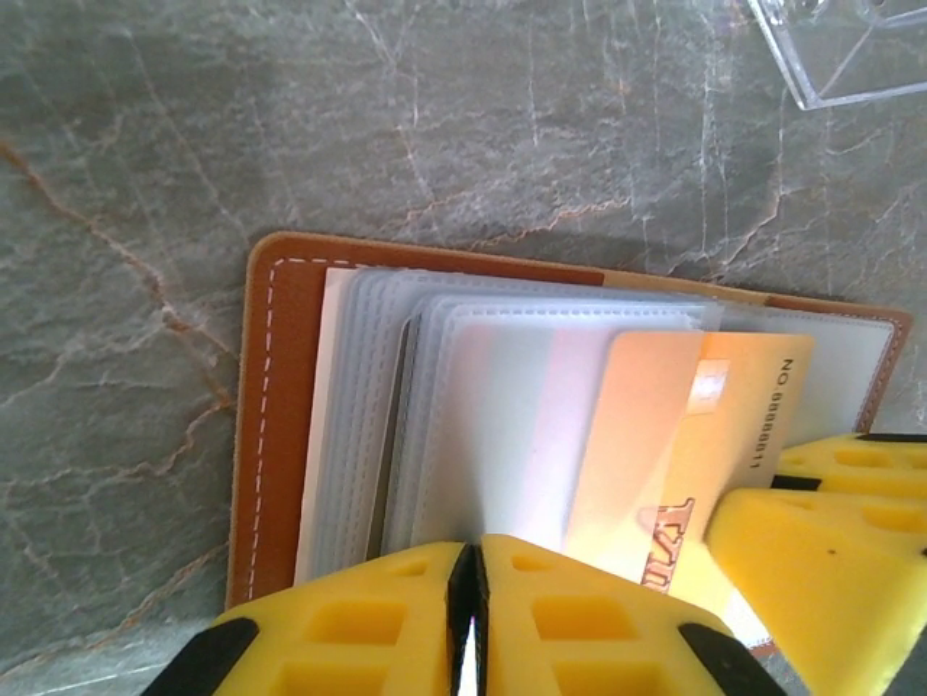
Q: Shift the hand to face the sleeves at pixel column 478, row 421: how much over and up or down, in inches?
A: That's 0.1 inches right and 1.1 inches up.
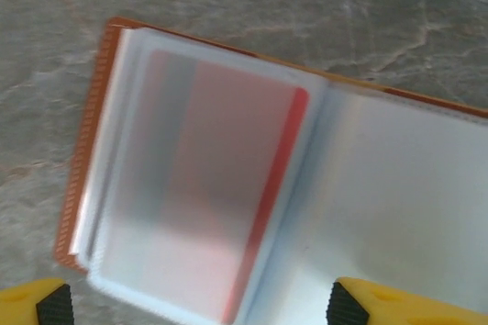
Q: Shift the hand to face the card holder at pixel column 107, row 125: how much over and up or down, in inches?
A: That's 1.4 inches left and 0.9 inches up.
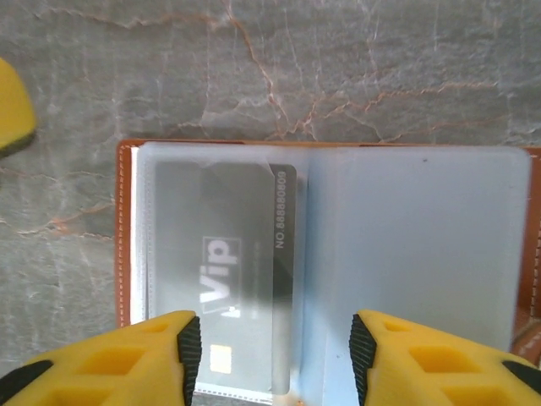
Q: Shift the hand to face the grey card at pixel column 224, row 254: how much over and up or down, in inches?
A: That's 0.7 inches left and 0.0 inches up.
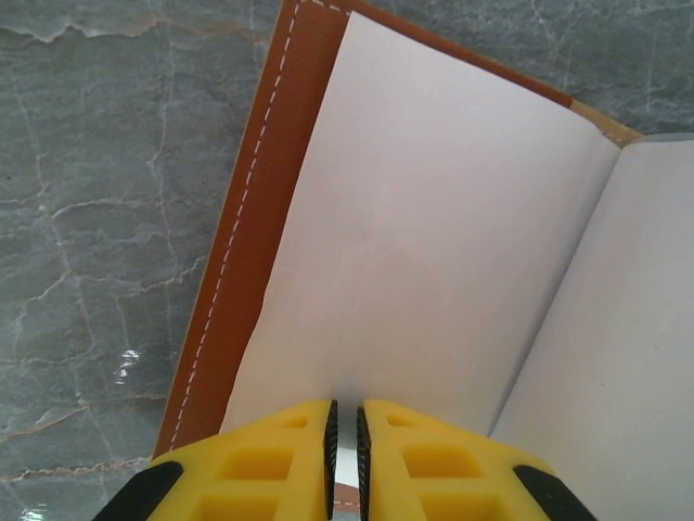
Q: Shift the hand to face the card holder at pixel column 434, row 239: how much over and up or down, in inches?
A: That's 0.7 inches right and 1.5 inches up.
